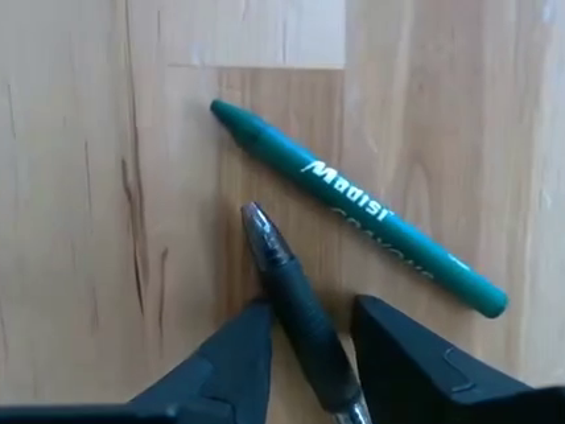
Question: Along whichever side is longest, how long is the green crayon @ x=355, y=208? It may not be in the frame, in which case answer "NOT_FOUND".
Answer: 3.1 inches

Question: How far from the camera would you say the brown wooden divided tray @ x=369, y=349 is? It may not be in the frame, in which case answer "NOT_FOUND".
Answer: NOT_FOUND

